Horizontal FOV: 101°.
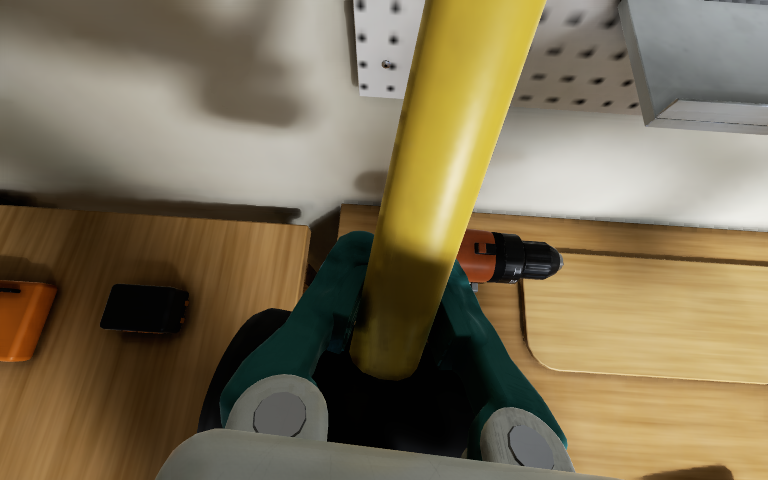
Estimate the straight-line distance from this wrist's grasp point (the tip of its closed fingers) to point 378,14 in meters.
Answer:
0.204

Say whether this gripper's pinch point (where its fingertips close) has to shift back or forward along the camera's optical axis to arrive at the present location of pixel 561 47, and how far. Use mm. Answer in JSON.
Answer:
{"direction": "forward", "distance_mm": 125}

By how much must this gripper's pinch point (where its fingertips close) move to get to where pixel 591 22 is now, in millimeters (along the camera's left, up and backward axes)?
(-144, 164, -105)

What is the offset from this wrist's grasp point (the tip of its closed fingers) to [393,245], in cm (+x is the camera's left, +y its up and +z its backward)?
(0.2, 0.7, 4.2)

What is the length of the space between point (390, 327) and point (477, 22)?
2.93 inches

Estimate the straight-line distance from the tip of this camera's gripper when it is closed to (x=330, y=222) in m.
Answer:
0.602

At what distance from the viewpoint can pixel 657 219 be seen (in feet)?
1.931

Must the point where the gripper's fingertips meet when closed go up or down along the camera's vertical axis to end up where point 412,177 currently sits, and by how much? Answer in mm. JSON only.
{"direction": "up", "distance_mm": 23}

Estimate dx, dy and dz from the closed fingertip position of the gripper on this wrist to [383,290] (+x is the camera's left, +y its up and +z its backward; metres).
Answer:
(0.004, -0.005, 0.036)

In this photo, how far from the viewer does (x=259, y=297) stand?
543 mm

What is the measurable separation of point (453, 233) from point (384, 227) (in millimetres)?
17

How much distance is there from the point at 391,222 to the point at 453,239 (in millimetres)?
16

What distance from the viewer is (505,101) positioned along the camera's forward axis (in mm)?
67

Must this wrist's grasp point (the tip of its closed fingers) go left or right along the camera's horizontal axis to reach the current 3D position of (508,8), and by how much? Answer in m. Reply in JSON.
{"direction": "right", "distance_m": 0.019}

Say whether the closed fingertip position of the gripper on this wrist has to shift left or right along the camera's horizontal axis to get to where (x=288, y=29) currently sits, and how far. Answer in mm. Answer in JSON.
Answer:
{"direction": "left", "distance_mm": 85}

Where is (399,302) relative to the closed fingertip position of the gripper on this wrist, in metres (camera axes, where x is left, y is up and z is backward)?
(0.000, -0.008, 0.036)

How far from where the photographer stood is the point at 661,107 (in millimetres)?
180

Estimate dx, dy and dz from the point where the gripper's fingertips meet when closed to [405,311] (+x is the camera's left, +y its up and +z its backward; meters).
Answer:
(-0.002, -0.011, 0.035)

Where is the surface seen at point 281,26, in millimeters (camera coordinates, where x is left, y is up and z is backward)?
(87, 181, -269)

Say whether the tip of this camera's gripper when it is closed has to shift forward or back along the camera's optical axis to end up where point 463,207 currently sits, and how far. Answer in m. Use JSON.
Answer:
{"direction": "back", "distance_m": 0.047}
